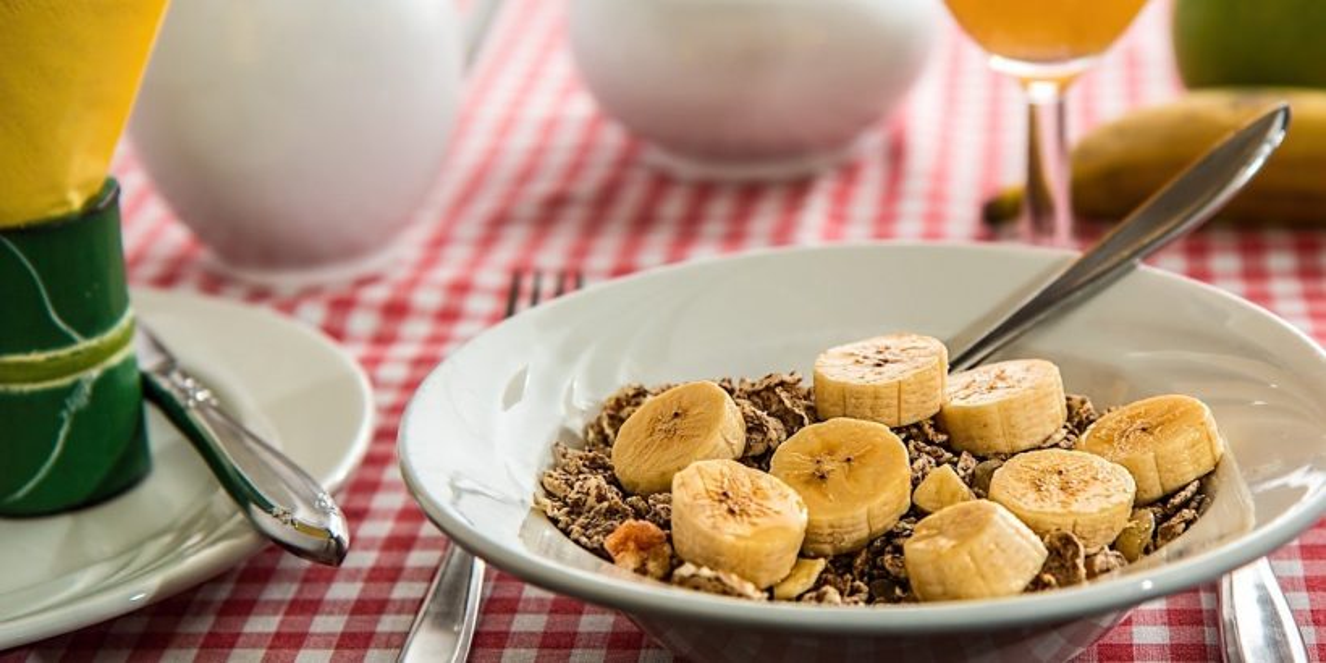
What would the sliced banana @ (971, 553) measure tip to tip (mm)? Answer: about 30 mm
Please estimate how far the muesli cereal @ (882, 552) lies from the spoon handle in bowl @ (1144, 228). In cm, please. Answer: about 15.9 cm
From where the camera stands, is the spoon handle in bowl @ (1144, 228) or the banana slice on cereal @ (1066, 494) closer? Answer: the banana slice on cereal
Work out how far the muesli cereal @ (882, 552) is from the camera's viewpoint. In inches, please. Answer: about 21.6 in
